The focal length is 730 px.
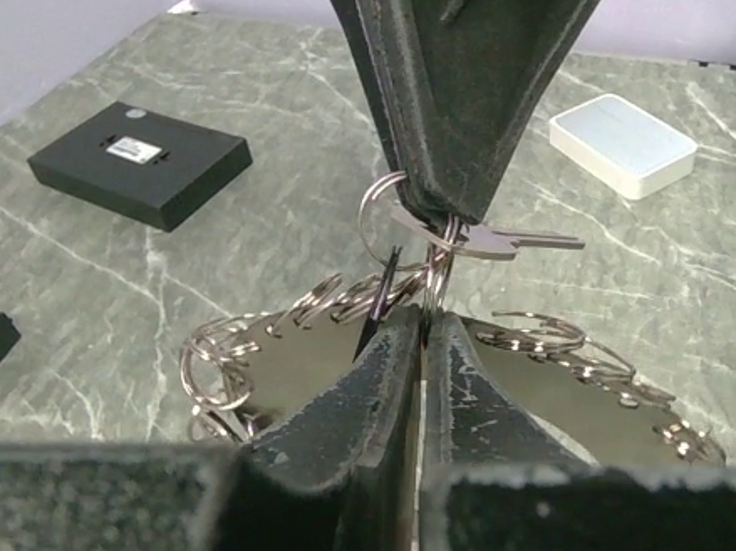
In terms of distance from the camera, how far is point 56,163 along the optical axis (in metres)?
0.628

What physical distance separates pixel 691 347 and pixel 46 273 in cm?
45.8

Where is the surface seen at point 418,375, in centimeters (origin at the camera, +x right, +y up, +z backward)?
(0.8, -1.5, -11.1)

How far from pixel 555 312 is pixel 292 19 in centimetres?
58.1

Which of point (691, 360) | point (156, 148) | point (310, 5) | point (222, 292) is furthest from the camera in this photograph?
point (310, 5)

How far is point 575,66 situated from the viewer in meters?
0.671

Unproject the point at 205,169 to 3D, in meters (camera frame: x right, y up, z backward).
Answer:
(-0.127, 0.085, -0.591)

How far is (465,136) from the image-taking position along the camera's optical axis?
128 millimetres

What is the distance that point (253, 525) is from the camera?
0.039m

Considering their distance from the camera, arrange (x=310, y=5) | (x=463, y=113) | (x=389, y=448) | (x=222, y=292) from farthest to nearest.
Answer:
(x=310, y=5), (x=222, y=292), (x=463, y=113), (x=389, y=448)

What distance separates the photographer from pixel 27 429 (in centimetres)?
46.4

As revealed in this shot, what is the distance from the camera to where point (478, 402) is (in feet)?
0.309

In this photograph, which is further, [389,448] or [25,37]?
[25,37]

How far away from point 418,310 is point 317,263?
1.276ft

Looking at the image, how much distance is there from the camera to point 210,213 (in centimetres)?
58.7

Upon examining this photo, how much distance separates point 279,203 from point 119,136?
0.548ft

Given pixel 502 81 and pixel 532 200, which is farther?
pixel 532 200

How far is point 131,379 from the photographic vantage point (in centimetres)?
47.9

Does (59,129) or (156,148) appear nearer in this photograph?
(156,148)

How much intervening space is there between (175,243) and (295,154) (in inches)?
5.10

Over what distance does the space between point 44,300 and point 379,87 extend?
0.474 meters

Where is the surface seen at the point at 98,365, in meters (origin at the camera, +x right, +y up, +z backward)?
(-0.171, -0.057, -0.492)

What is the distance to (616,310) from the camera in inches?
17.78
